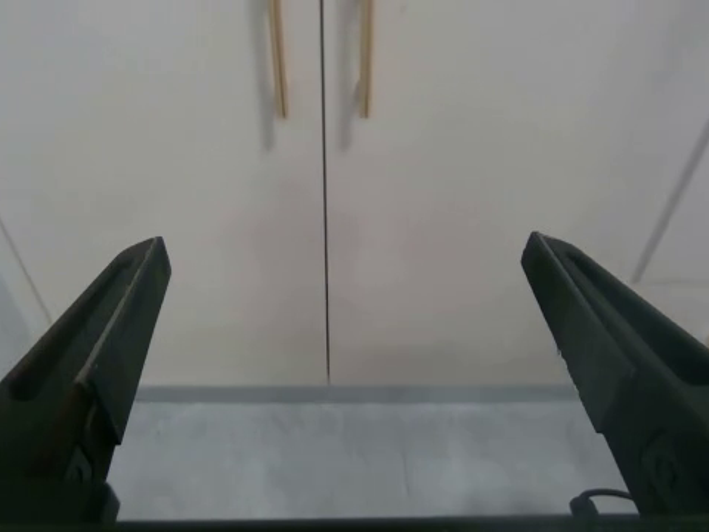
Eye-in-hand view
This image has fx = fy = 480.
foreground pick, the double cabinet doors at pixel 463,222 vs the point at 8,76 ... the point at 8,76
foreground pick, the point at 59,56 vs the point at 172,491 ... the point at 59,56
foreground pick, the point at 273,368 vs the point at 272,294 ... the point at 272,294
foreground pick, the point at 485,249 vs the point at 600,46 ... the point at 600,46
